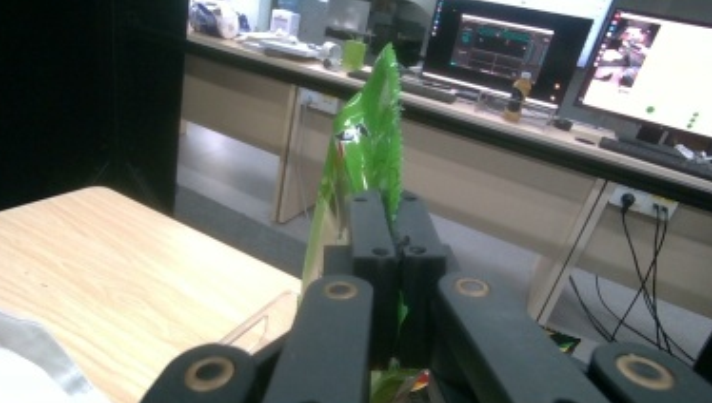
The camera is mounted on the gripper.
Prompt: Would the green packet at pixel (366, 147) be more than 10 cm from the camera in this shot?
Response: Yep.

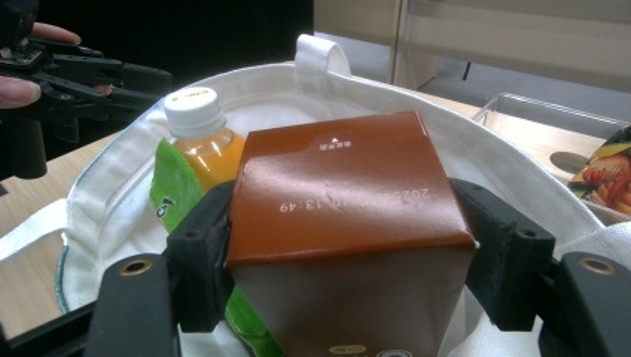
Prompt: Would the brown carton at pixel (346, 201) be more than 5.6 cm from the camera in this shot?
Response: Yep.

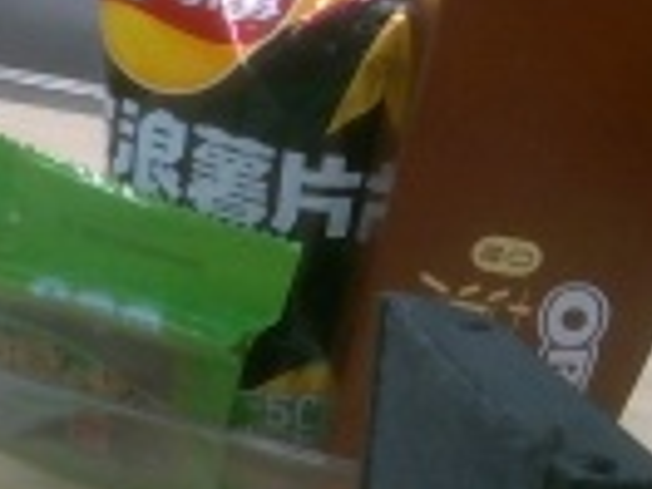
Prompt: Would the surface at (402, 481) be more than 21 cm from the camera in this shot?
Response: Nope.

